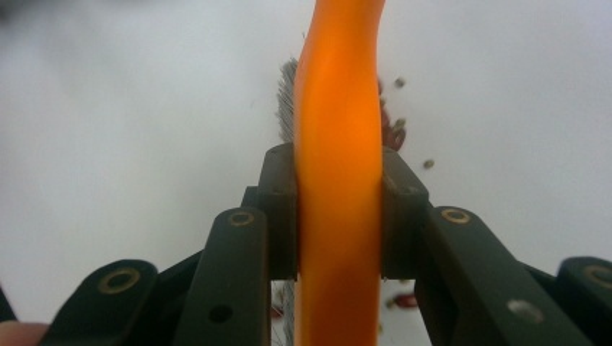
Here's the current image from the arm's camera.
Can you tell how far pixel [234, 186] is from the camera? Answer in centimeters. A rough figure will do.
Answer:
19 centimeters.
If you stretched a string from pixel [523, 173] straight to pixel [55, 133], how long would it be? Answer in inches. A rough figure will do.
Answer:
Just about 12 inches.
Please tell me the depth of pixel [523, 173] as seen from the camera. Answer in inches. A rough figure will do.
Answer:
Estimated at 7 inches.
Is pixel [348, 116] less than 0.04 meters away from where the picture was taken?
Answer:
No
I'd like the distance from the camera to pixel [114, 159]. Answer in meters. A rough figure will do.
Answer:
0.21 meters, roughly.
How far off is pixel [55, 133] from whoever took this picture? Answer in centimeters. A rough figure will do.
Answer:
Roughly 22 centimeters.
